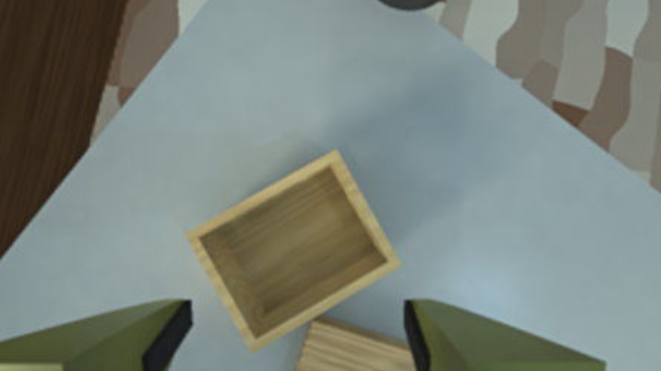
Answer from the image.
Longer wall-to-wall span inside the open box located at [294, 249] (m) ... 0.070 m
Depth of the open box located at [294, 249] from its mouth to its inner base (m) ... 0.038 m
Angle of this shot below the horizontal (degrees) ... 89°
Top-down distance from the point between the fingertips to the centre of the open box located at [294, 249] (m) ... 0.009 m
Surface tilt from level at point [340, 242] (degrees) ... 0°
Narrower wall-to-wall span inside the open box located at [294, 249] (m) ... 0.053 m
